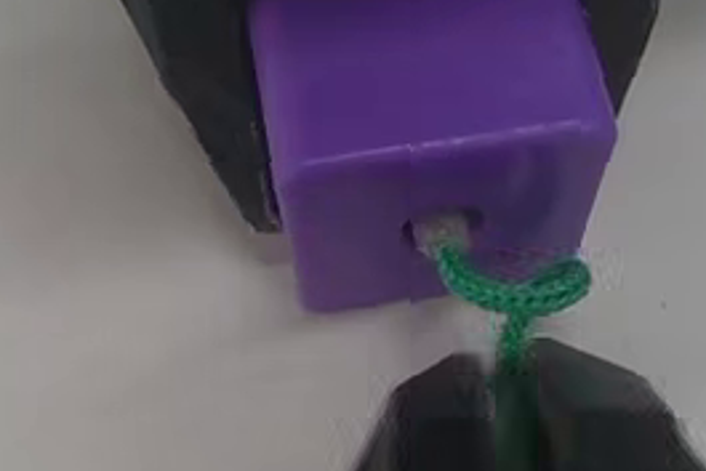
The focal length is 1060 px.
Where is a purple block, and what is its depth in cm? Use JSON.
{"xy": [430, 83], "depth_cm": 8.7}
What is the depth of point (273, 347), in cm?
10.7
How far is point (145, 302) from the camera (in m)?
0.109
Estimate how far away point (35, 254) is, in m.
0.112
